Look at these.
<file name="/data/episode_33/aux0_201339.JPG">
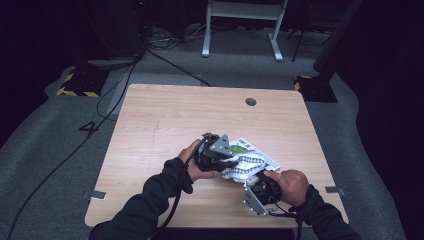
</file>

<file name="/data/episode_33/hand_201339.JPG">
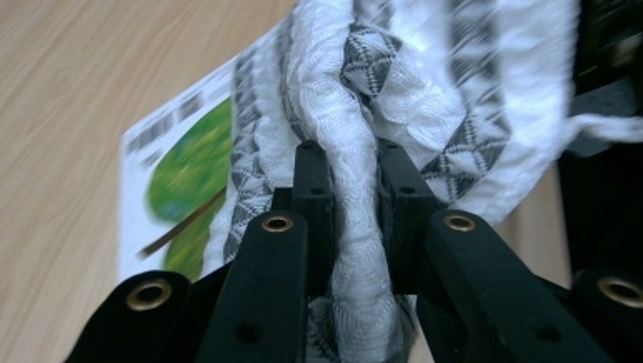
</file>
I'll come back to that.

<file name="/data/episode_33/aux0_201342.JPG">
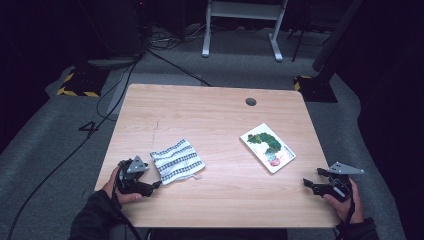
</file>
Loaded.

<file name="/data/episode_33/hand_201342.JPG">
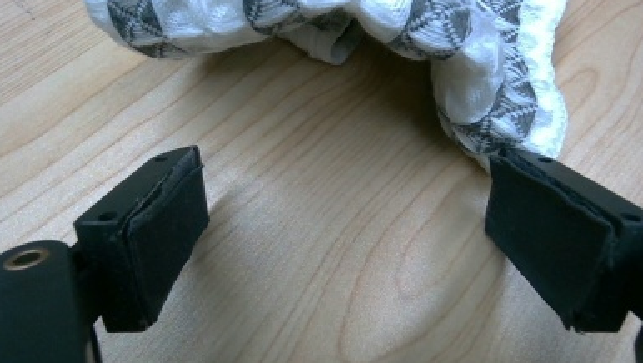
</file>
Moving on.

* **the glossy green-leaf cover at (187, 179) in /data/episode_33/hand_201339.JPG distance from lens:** 26.7 cm
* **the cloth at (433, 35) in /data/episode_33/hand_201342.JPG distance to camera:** 7.1 cm
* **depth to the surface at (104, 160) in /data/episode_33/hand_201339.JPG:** 28.0 cm
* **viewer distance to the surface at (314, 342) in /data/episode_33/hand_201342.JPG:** 9.0 cm
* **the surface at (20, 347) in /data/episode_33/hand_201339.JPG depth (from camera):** 21.7 cm
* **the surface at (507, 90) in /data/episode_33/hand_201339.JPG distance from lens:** 12.8 cm
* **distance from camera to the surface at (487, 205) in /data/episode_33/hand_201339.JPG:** 12.1 cm
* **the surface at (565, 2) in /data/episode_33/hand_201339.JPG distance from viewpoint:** 12.7 cm
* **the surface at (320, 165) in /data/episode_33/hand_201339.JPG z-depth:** 9.8 cm
